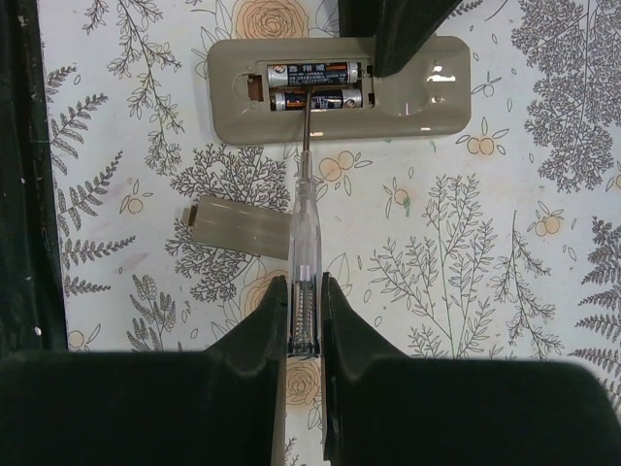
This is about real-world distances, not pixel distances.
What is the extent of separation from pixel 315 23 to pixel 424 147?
0.088m

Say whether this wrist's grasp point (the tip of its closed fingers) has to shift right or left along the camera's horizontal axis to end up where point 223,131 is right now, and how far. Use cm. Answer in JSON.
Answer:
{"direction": "left", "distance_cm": 4.0}

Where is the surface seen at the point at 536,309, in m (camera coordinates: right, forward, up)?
(0.131, 0.220, -0.042)

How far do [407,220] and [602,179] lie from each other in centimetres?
12.4

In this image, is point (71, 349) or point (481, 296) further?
point (481, 296)

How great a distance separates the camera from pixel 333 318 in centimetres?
10.0

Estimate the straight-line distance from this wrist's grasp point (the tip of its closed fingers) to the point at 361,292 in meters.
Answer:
0.065

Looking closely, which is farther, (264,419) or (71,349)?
(71,349)

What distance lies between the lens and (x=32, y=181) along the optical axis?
0.188 meters

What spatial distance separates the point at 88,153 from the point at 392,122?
0.498ft

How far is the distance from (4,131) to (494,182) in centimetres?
25.8

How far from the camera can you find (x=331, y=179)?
0.203 meters

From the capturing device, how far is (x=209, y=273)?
7.74 inches

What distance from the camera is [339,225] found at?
0.671ft

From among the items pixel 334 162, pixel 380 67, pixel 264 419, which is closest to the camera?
pixel 264 419

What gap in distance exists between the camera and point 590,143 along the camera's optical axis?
0.729 ft

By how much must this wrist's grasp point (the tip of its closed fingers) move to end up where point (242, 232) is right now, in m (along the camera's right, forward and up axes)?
(-0.033, 0.042, 0.022)

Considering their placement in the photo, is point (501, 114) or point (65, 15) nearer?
point (65, 15)

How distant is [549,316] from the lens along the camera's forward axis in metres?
0.221

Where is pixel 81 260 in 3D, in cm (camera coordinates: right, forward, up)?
(-11.4, 18.9, -1.2)

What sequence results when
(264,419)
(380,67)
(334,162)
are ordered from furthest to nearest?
1. (334,162)
2. (380,67)
3. (264,419)

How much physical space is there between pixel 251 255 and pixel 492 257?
0.135m

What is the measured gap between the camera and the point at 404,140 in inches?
8.18

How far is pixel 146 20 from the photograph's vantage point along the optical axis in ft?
0.622

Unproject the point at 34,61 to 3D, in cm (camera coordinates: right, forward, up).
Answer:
(-13.6, 18.6, 8.7)

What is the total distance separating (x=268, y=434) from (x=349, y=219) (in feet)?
0.490

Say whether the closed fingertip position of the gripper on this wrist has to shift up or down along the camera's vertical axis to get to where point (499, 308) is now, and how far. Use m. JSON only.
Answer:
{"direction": "down", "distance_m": 0.022}
